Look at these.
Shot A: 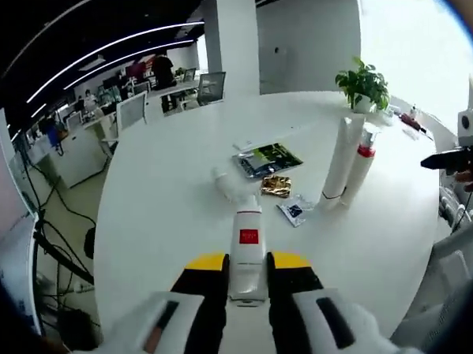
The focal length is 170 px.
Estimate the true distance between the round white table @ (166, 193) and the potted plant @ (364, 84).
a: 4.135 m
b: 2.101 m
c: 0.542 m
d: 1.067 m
d

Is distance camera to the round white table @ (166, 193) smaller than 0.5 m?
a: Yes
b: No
a

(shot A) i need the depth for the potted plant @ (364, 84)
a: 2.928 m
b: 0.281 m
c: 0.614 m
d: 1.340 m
c

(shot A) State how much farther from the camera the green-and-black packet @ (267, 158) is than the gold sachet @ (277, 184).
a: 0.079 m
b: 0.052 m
a

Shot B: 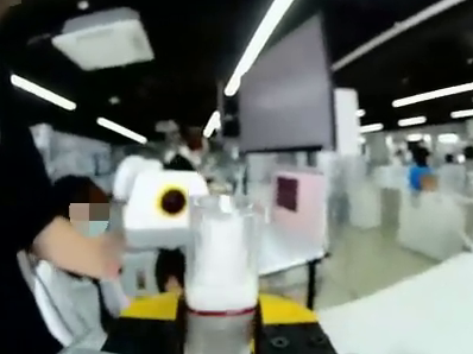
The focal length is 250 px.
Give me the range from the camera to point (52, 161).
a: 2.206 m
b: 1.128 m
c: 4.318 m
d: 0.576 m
c

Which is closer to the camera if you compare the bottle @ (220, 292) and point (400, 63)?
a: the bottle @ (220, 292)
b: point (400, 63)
a

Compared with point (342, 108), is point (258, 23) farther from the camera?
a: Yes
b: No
b

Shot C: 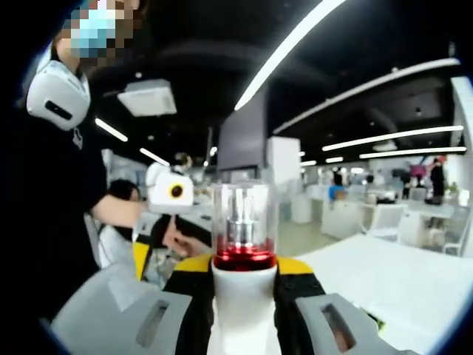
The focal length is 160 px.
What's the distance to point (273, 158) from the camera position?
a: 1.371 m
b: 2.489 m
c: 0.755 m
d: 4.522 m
d

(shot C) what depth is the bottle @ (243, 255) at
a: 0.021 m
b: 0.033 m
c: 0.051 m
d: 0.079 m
d

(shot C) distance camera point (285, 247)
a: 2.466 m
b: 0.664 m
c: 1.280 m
a

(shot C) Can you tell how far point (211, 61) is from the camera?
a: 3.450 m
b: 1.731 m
b

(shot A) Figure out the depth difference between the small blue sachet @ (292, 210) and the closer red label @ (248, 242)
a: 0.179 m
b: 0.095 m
a

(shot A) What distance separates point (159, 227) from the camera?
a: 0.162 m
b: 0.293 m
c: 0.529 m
b

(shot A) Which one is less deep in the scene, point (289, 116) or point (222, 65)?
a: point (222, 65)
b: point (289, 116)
b

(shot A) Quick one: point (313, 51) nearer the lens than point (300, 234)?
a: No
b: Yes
a

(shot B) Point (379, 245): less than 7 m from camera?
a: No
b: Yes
b

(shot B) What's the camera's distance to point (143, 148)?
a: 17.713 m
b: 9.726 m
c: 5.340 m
c

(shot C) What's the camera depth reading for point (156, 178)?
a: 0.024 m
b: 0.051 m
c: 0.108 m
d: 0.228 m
d

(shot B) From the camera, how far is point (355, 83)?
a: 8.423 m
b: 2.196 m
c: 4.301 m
c

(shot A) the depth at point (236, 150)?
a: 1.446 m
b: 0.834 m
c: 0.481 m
c

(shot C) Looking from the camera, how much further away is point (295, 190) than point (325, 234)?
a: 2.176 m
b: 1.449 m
b

